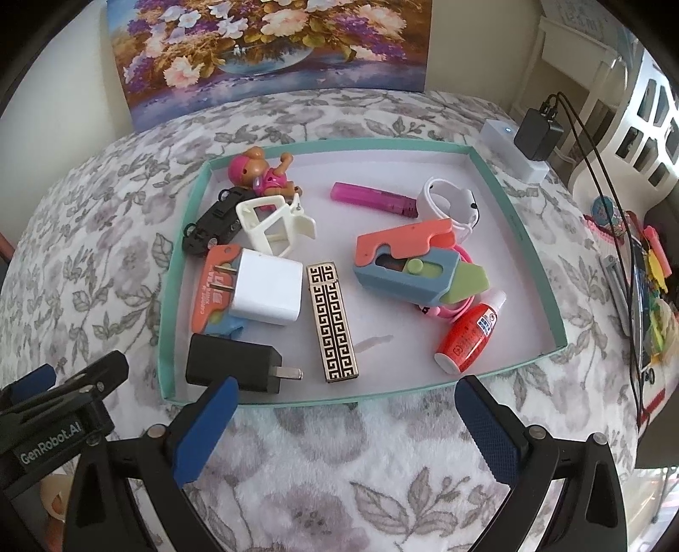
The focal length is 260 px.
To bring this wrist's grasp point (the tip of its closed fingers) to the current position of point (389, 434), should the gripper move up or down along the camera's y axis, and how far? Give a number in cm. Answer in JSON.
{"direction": "down", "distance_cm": 5.2}

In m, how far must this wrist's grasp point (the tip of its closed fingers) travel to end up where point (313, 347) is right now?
0.05

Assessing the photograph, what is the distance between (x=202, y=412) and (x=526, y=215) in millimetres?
332

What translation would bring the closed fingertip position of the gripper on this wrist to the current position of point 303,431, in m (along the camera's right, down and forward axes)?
(-0.028, 0.049, 0.024)

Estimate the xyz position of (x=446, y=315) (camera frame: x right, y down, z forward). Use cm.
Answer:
(7.0, 1.1, 17.0)

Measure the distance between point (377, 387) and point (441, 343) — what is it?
5.2 cm

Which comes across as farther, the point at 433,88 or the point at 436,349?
the point at 433,88

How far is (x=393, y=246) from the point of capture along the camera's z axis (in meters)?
0.17

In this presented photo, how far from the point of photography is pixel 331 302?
0.17 m

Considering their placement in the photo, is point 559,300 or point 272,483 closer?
point 272,483

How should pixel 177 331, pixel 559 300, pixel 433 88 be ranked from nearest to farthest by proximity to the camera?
pixel 177 331, pixel 559 300, pixel 433 88

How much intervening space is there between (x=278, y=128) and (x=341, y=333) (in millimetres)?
292

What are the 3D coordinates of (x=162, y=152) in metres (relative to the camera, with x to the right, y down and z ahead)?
(-0.285, -0.231, 0.287)

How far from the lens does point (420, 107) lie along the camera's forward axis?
12.71 inches

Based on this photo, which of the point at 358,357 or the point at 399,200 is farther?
the point at 399,200

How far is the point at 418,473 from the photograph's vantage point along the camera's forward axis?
0.459 feet

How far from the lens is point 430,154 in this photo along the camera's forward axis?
0.24 metres

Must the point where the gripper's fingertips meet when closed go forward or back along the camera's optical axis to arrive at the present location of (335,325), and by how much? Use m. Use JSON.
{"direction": "forward", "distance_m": 0.034}

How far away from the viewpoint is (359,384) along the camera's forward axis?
16.5cm

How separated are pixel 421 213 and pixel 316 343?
133 mm

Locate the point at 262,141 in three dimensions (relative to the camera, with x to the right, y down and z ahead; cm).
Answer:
(-10.4, -20.1, 27.6)

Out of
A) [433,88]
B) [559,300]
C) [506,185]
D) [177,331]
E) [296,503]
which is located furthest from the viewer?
[433,88]

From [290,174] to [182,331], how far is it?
0.594 ft

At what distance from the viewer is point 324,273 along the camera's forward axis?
17.7 cm

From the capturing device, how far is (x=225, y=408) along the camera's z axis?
0.09 metres

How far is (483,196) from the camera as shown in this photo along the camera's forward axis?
23.3 centimetres

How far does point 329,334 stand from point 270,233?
0.09m
